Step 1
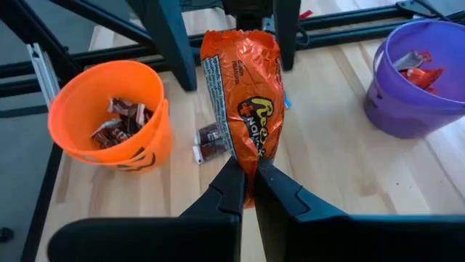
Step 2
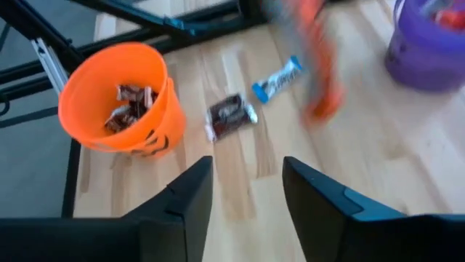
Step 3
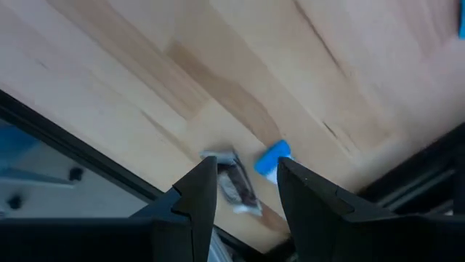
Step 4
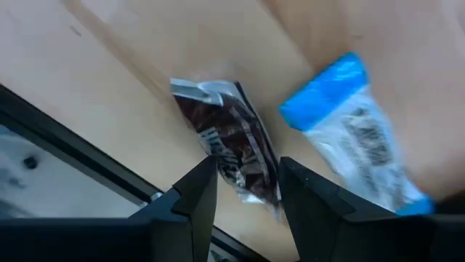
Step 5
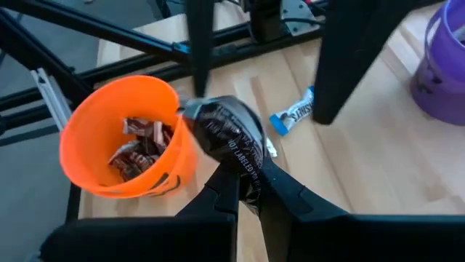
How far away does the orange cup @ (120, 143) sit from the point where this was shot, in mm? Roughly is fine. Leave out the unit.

340

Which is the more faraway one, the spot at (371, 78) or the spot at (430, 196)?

spot at (371, 78)

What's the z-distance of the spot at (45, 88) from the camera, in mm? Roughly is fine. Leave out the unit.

369

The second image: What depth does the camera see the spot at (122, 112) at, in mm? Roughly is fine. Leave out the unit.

344

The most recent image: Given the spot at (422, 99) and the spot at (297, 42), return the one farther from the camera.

spot at (297, 42)

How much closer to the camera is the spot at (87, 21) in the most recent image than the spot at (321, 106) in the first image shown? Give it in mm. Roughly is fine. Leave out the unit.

94

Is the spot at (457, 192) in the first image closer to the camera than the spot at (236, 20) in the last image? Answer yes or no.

Yes.

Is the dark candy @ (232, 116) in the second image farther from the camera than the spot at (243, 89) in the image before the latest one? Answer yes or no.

Yes.

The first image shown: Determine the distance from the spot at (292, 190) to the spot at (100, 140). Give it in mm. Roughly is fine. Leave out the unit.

347

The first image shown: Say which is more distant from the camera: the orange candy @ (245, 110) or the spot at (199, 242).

orange candy @ (245, 110)

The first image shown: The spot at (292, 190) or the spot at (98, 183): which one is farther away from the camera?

spot at (98, 183)

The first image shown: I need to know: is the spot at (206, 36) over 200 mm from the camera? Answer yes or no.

No.

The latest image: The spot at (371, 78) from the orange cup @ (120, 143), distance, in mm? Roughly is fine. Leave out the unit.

391

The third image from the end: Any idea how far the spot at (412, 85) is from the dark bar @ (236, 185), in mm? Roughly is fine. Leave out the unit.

161

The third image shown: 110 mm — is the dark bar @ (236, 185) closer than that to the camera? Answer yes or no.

No.

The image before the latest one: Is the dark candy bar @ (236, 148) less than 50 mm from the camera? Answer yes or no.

No.

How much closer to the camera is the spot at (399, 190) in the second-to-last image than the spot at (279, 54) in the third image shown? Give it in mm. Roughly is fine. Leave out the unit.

54

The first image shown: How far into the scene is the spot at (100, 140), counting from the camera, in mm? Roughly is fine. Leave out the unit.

348

